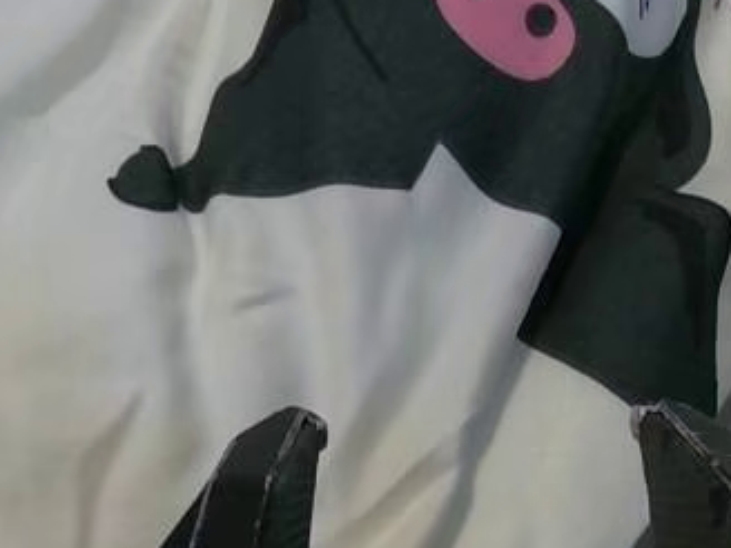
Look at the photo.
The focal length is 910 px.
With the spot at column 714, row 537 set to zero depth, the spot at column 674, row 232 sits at 17 cm.
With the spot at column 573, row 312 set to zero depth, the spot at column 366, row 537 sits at -4 cm.
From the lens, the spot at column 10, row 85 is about 25 cm away.
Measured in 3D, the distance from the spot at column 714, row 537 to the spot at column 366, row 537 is 13 cm.
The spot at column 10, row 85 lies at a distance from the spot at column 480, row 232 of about 13 cm.
